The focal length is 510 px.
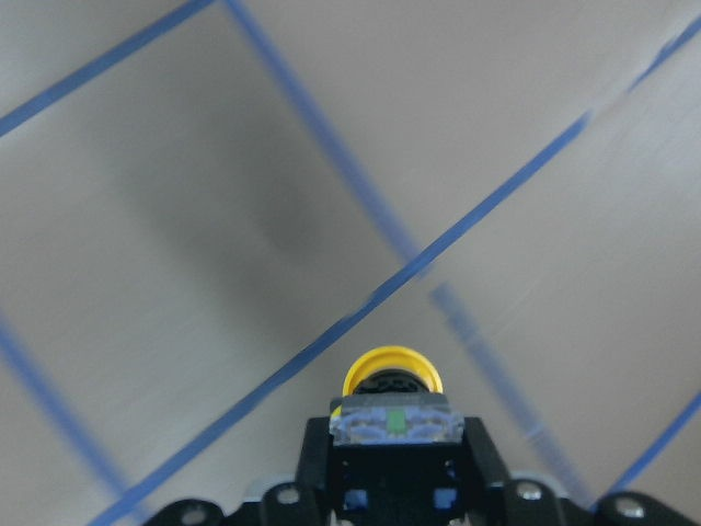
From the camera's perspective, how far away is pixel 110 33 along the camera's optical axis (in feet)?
1.163

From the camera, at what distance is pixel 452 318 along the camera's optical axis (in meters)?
0.399

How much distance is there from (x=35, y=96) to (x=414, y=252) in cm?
28.6

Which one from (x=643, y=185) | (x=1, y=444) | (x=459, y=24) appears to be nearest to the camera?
(x=1, y=444)

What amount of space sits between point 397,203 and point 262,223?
0.347 ft

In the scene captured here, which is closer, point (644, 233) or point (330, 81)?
point (330, 81)

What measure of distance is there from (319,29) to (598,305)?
325 millimetres

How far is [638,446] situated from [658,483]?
0.127 feet

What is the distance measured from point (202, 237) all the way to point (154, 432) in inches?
5.30

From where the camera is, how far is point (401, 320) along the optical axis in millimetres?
389

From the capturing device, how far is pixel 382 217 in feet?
1.288

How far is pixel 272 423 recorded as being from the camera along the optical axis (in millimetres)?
357

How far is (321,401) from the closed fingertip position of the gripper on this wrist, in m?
0.214

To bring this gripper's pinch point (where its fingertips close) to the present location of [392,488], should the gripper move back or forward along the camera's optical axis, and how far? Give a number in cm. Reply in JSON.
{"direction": "back", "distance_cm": 3.1}

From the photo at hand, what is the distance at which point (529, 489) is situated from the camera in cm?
11.2

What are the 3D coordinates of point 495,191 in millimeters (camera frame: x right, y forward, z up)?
(116, 420, 59)

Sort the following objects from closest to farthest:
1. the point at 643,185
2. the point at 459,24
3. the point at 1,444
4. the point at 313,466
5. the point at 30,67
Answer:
1. the point at 313,466
2. the point at 1,444
3. the point at 30,67
4. the point at 459,24
5. the point at 643,185

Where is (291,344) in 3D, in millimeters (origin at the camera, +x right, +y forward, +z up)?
(-46, 366, -59)

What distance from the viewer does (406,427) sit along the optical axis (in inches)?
5.33

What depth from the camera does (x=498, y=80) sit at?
432 mm

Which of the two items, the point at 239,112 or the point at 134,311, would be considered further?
the point at 239,112

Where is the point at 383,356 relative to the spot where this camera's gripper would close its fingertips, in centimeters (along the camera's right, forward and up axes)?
(-0.1, 3.1, 2.3)

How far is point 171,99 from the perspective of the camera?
36.1cm

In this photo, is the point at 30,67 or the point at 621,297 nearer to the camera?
the point at 30,67

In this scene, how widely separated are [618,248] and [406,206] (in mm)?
199

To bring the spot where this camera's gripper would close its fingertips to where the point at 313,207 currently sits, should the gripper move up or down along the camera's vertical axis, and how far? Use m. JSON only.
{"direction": "up", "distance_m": 0.099}

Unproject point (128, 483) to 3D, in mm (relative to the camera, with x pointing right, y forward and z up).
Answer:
(-148, 329, -144)
